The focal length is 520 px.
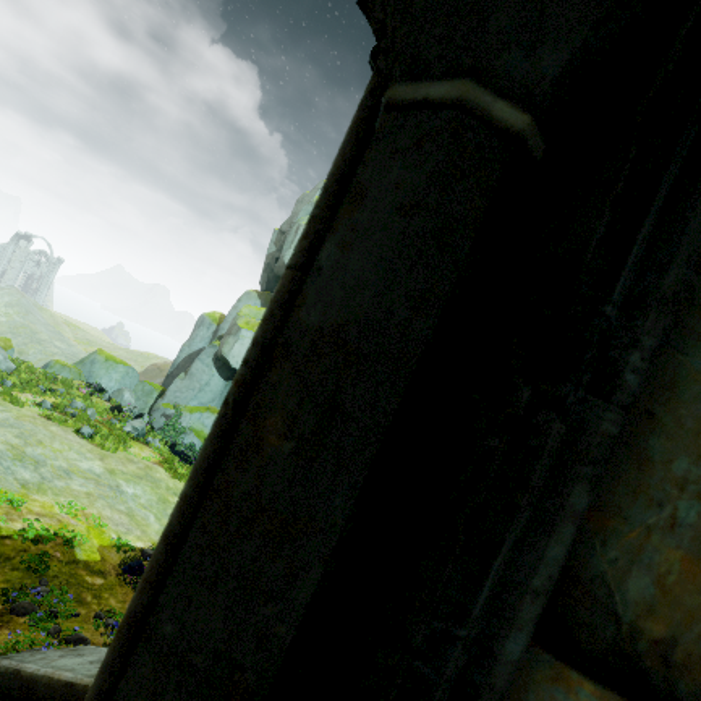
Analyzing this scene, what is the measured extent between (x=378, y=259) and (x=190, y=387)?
104ft

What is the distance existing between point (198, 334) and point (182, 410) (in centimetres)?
891

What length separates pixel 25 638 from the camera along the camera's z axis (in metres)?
10.4

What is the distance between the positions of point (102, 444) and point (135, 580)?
847 centimetres

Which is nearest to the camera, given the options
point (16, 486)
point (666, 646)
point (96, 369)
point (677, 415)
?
point (666, 646)

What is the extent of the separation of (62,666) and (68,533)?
45.2ft

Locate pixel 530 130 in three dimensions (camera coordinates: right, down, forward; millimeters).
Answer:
(193, -230, 559)

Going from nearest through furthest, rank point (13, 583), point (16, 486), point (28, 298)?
point (13, 583) → point (16, 486) → point (28, 298)

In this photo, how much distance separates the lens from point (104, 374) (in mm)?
31245

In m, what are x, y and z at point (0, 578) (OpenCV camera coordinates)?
(-7.82, 5.20, 11.88)

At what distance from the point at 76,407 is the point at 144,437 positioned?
10.3 feet

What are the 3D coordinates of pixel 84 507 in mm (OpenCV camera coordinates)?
(-8137, 4948, 16327)

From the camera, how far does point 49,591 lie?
12125mm

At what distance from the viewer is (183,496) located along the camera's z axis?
729 mm

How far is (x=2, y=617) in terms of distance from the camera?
10771 mm

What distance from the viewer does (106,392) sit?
31.2 metres

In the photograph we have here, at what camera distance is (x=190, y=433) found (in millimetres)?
29356

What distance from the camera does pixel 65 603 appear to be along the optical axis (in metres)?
11.9

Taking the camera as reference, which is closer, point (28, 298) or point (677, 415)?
point (677, 415)

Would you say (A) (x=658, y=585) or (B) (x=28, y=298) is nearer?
(A) (x=658, y=585)

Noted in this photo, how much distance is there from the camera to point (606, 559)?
56cm

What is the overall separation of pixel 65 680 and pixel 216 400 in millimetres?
29731
